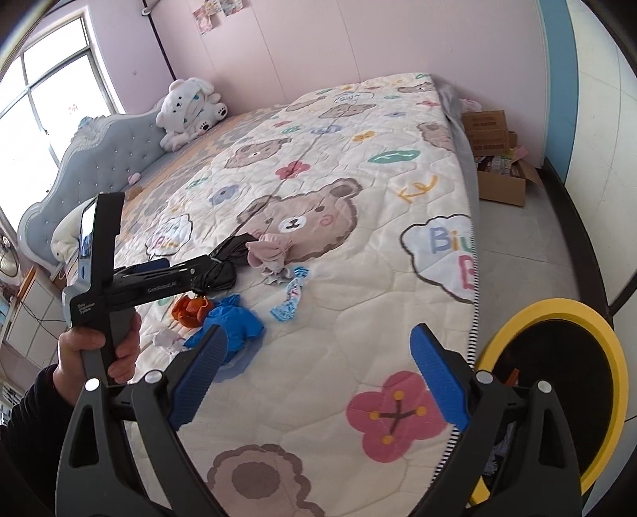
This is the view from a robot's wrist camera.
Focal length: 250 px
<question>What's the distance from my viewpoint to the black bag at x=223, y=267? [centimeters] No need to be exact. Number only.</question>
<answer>32</answer>
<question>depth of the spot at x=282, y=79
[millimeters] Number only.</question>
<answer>1425</answer>
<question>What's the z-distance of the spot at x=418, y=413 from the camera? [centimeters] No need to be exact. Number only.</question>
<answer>16</answer>
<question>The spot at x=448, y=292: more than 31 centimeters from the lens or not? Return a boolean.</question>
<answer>false</answer>
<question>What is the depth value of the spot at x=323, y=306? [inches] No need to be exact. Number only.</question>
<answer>10</answer>
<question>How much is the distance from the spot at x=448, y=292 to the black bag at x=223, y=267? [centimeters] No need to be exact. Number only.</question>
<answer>28</answer>
